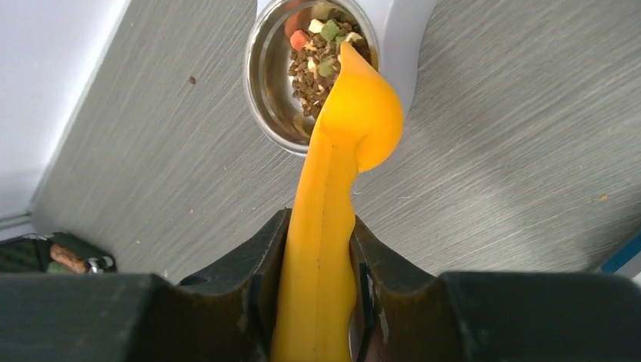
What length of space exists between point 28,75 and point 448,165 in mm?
598

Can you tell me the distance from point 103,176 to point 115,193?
40mm

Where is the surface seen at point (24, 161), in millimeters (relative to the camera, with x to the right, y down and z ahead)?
(-593, -39, 662)

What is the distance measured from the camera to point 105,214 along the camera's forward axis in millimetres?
612

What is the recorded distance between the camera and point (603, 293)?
33 millimetres

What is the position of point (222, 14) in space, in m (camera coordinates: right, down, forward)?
(-0.110, -0.188, 0.373)

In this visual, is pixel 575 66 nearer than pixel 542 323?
No

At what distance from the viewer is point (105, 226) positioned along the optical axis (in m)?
0.620

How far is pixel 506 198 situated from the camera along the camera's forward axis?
265 mm

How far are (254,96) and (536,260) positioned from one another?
0.279 m

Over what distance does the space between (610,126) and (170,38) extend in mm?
461

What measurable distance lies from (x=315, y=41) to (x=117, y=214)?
1.624 feet

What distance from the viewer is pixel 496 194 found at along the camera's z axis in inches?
10.57

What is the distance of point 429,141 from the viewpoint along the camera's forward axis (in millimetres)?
287

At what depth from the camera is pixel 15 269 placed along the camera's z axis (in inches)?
26.63

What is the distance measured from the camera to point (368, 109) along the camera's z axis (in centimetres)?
16.0

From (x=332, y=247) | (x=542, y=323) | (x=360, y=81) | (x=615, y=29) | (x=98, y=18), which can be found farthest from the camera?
(x=98, y=18)

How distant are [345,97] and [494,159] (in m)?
0.166

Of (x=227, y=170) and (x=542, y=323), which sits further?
(x=227, y=170)

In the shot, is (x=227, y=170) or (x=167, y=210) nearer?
(x=227, y=170)

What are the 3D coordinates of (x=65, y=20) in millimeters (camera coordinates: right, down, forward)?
(-343, -217, 446)

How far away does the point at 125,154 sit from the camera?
0.534 m

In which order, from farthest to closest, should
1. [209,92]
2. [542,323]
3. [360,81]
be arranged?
[209,92] > [360,81] > [542,323]
